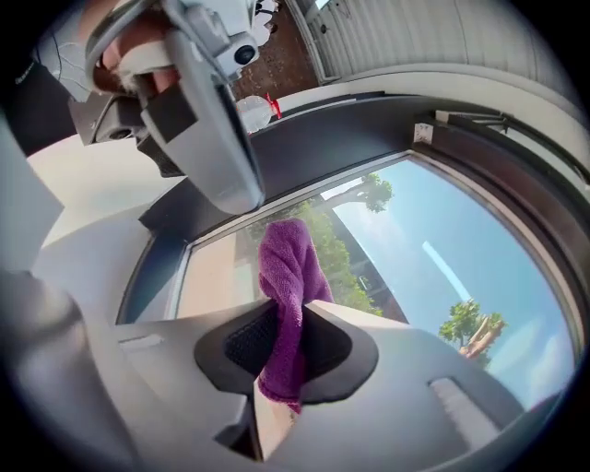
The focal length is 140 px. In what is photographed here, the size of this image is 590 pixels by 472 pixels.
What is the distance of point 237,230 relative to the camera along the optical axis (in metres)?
0.279

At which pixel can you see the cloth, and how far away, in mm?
(287, 277), 99 mm

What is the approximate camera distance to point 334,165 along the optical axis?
0.791 ft

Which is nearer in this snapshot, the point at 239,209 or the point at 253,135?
the point at 239,209

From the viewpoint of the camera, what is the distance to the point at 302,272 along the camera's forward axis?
10.5cm

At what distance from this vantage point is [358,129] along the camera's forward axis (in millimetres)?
202

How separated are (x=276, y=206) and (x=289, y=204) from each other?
28 millimetres

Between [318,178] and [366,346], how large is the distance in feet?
0.836

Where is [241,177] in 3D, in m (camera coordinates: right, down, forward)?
(-0.027, -0.030, 0.070)

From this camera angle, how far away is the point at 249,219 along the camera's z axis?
278mm

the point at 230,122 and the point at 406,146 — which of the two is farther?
the point at 406,146

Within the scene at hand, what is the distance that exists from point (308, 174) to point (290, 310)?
223 mm

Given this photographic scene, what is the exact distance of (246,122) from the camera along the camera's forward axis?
776 mm

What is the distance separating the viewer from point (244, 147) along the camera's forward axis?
0.065 metres

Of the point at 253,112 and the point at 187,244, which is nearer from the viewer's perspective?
the point at 187,244

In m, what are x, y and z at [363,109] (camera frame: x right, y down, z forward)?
(0.123, -0.211, 0.178)

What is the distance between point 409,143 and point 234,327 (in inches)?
16.85

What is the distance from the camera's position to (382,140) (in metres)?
0.221
